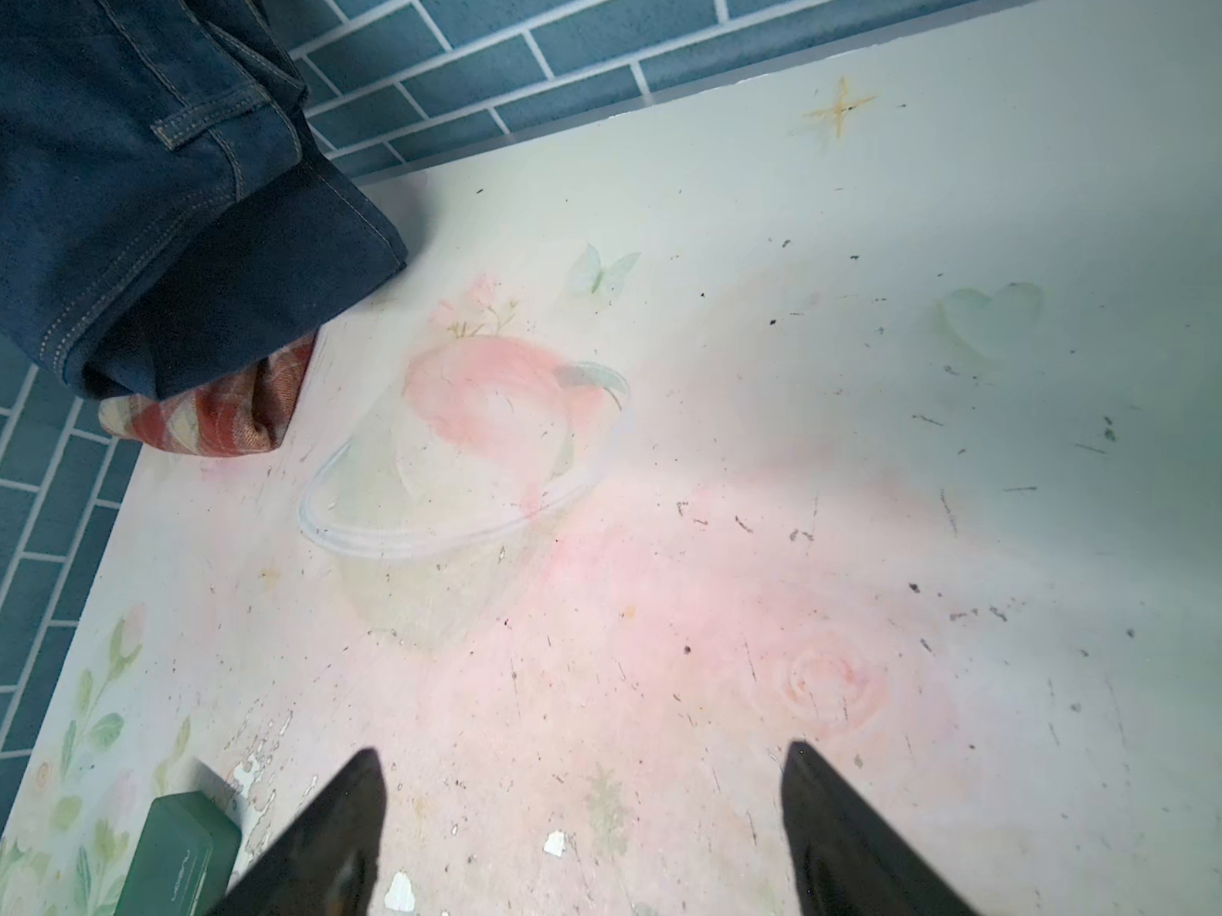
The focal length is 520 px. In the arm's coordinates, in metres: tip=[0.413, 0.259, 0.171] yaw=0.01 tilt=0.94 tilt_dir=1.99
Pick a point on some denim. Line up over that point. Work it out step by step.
Denim: pixel (75, 148)
Going straight down, the gripper lands at: (742, 716)
Gap right in the image ≈ -0.265 m
Gap up in the image ≈ 0.256 m
Image right, in the arm's axes = (cos(yaw), sin(yaw)) = (cos(0.01), sin(0.01)) = (1.000, 0.010)
Image up, in the arm's axes = (-sin(yaw), cos(yaw)) = (-0.010, 1.000)
Move = gap right · image right + gap up · image up = -0.265 · (1.000, 0.010) + 0.256 · (-0.010, 1.000) = (-0.268, 0.253) m
Target = tip + move = (0.413, 0.259) + (-0.268, 0.253) = (0.145, 0.512) m
Distance to move = √((-0.268)² + 0.253²) = 0.369 m
Lined up before moving (within 0.02 m)? 0.369 ≥ 0.02, so no
